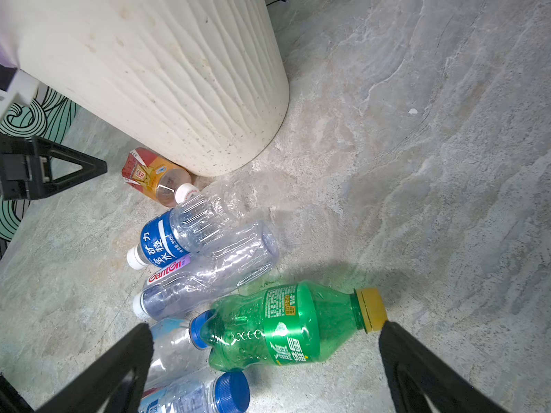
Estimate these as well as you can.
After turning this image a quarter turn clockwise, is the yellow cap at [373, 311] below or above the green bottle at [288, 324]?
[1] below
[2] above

[1] below

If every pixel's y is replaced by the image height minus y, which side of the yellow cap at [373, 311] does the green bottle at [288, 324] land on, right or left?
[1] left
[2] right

[1] left

